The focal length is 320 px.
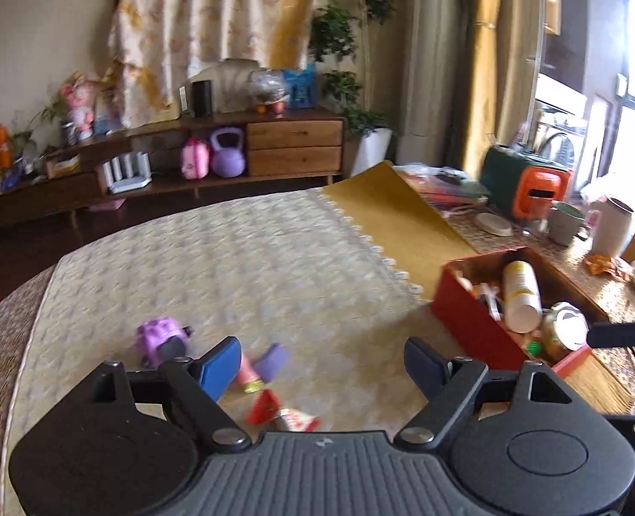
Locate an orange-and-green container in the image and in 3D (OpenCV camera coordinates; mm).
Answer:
(537, 191), at (473, -145, 565)

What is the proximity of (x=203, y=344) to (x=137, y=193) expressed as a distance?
60.31 inches

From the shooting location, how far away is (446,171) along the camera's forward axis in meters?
0.656

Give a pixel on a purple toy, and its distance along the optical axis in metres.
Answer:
(159, 339), 0.274 metres

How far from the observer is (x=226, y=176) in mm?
1623

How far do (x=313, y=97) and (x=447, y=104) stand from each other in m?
0.796

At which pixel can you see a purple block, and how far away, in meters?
[273,360], 0.295 meters

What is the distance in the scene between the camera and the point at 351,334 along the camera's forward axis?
347 millimetres

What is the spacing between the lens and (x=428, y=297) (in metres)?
0.401

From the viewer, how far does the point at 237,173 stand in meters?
1.619

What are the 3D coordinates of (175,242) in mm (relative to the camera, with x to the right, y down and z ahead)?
(-233, -25, 491)

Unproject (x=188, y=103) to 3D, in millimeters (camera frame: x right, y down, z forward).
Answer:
(-743, -893, 1598)

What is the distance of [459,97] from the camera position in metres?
1.484

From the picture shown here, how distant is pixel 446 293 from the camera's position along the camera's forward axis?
34.7 centimetres

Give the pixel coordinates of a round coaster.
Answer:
[494, 224]

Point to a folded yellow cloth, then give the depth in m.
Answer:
(395, 219), 0.585 m

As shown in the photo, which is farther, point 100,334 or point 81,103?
point 81,103

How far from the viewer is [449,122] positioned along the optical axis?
1.619m

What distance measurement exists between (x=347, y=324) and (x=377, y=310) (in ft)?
0.147

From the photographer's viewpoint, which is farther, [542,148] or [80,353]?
[542,148]

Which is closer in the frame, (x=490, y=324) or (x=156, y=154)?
(x=490, y=324)

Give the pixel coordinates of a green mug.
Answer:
(565, 224)

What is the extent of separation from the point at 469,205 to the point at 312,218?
0.352m
